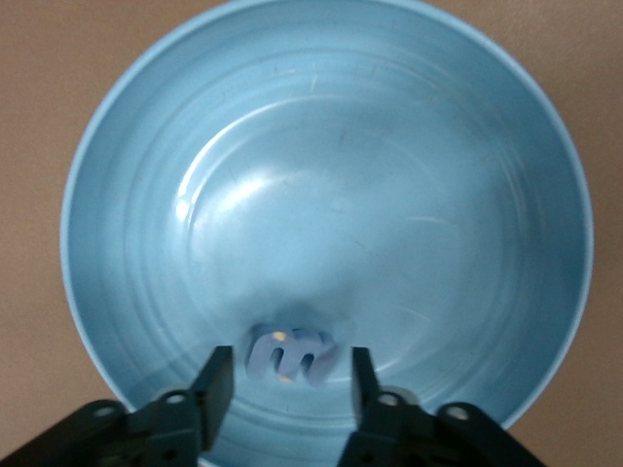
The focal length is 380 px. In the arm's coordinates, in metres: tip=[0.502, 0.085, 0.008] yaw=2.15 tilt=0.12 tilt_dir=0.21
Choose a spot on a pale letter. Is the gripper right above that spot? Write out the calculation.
Pale letter: pixel (288, 353)
Spot straight below the gripper: (292, 373)
Gap right in the image: about -0.001 m
Gap up in the image: about 0.011 m
Image right, in the arm's axes = (cos(yaw), sin(yaw)) = (cos(2.15), sin(2.15)) = (-0.547, 0.837)
Image up, in the arm's axes = (-sin(yaw), cos(yaw)) = (-0.837, -0.547)
Move = gap right * image right + gap up * image up = -0.001 * (-0.547, 0.837) + 0.011 * (-0.837, -0.547) = (-0.009, -0.007) m
Goal = tip + move = (0.502, 0.085) + (-0.009, -0.007) = (0.493, 0.078) m
Distance to move = sqrt((-0.009)^2 + (-0.007)^2) = 0.011 m
Lined up (within 0.02 m)? 0.011 < 0.02, so yes
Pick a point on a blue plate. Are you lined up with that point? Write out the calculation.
Blue plate: pixel (438, 194)
Spot straight below the gripper: (292, 373)
Gap right in the image: about 0.061 m
Gap up in the image: about 0.079 m
Image right, in the arm's axes = (cos(yaw), sin(yaw)) = (cos(2.15), sin(2.15)) = (-0.547, 0.837)
Image up, in the arm's axes = (-sin(yaw), cos(yaw)) = (-0.837, -0.547)
Move = gap right * image right + gap up * image up = 0.061 * (-0.547, 0.837) + 0.079 * (-0.837, -0.547) = (-0.099, 0.008) m
Goal = tip + move = (0.502, 0.085) + (-0.099, 0.008) = (0.403, 0.093) m
Distance to move = sqrt((-0.099)^2 + 0.008^2) = 0.099 m
Lined up (within 0.02 m)? 0.099 >= 0.02, so no
